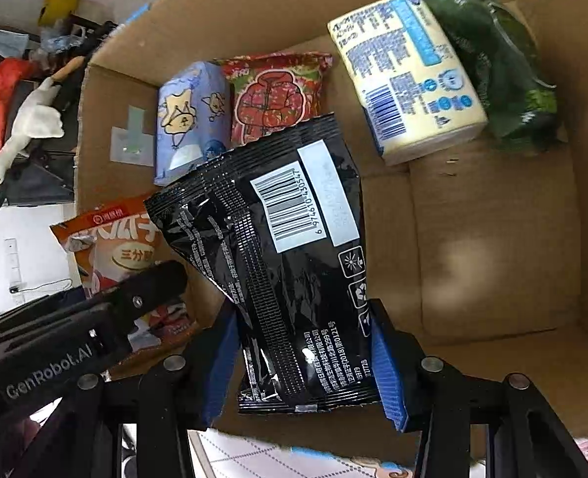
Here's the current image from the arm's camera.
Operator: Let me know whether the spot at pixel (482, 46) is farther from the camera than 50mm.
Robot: Yes
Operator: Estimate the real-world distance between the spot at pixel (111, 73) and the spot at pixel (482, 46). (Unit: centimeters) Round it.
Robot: Close to 26cm.
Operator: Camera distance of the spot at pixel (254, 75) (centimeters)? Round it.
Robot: It's 18cm away.
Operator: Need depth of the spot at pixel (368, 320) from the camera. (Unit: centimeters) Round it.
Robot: Maybe 10cm.
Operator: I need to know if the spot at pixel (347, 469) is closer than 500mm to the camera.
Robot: Yes
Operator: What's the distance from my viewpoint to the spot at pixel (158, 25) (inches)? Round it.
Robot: It's roughly 6in from the lens.
